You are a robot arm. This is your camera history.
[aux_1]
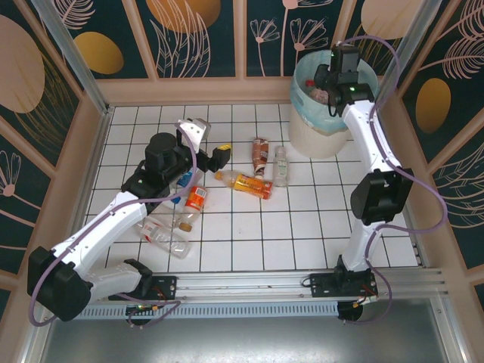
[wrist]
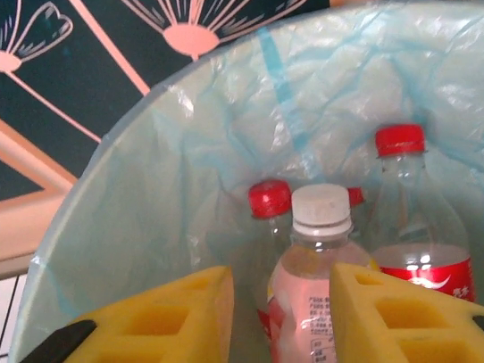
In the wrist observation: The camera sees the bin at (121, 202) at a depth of 0.17 metres.
